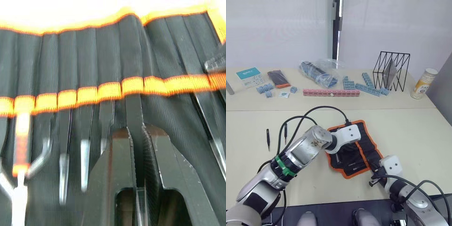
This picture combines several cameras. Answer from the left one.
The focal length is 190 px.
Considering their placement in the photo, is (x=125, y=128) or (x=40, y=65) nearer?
(x=125, y=128)

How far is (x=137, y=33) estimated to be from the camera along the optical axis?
13.2cm

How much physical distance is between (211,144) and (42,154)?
10.1 cm

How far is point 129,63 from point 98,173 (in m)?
0.08

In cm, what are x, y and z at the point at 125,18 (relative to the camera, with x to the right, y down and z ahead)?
(1.0, -7.1, 13.8)

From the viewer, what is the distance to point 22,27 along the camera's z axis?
0.461 feet

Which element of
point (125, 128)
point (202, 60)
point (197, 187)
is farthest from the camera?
point (202, 60)

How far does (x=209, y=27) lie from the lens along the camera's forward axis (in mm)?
135

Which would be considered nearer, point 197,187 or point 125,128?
point 197,187

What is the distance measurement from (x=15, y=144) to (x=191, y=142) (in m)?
0.10

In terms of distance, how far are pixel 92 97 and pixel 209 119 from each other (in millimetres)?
74

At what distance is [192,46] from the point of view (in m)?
0.13

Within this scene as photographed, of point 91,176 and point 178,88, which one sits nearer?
point 91,176

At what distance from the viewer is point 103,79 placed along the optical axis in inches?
4.92

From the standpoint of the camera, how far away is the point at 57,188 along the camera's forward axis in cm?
10.6

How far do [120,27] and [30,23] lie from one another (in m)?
0.07

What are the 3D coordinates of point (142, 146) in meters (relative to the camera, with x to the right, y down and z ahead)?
(0.014, 0.017, 0.091)

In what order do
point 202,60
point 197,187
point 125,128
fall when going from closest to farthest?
1. point 197,187
2. point 125,128
3. point 202,60

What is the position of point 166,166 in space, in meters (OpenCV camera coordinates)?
(0.018, 0.018, 0.063)

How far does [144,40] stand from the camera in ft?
0.43

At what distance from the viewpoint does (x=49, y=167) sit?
0.11 m

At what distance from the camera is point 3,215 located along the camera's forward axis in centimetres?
10.3
